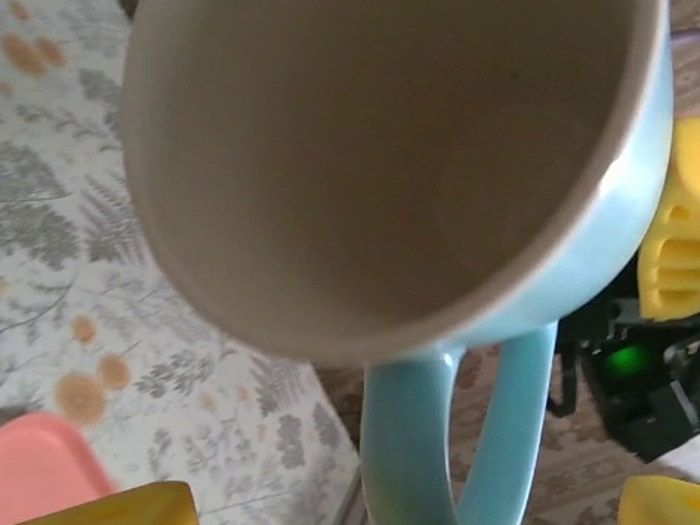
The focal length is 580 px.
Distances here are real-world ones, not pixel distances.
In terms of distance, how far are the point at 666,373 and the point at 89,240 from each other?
17.13 inches

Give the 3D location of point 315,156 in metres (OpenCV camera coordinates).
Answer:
(-0.007, -0.023, 0.126)

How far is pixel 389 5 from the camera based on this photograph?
116 mm

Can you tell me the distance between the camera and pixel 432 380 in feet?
0.267

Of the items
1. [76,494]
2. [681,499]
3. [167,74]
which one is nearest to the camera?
[681,499]

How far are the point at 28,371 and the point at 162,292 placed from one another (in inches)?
6.65

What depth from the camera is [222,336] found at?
1.960 ft

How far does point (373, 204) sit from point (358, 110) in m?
0.021

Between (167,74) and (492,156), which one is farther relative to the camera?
(492,156)

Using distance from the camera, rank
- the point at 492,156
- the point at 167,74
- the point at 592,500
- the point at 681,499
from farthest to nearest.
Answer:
the point at 592,500 > the point at 492,156 > the point at 167,74 > the point at 681,499

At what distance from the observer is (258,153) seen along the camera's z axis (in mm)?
118

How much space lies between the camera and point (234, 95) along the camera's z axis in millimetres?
114

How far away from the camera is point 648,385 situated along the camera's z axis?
27.6cm

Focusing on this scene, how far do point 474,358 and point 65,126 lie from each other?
524mm

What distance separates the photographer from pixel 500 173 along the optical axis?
0.136 metres

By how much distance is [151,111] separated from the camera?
100mm

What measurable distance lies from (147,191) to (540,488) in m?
0.777

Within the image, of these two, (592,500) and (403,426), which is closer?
(403,426)

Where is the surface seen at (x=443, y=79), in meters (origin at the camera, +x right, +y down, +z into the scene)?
(0.021, -0.041, 0.131)

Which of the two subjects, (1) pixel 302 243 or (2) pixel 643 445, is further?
(2) pixel 643 445

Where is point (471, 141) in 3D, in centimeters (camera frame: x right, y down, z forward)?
(2.9, -2.9, 13.8)

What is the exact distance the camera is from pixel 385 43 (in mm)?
123

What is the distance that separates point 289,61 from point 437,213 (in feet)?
0.160
